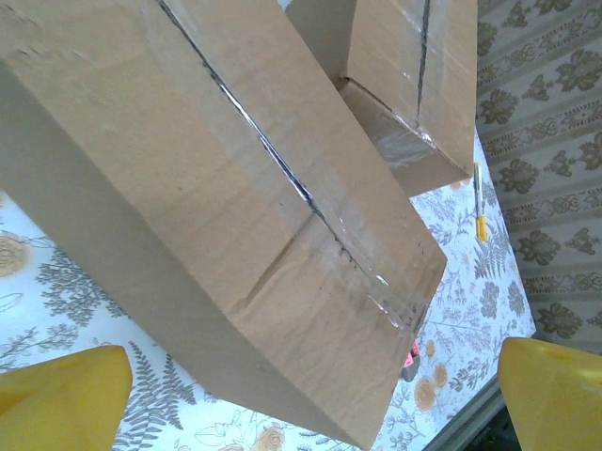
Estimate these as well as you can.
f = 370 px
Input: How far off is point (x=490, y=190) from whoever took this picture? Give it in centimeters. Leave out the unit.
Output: 66.2
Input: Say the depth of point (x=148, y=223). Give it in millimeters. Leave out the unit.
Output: 132
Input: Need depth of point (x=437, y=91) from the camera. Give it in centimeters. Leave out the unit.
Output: 28.0
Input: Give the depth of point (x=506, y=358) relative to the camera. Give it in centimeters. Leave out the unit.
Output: 9.0
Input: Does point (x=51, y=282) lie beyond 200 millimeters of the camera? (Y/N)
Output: Y.
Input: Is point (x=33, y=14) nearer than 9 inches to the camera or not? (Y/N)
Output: Y.
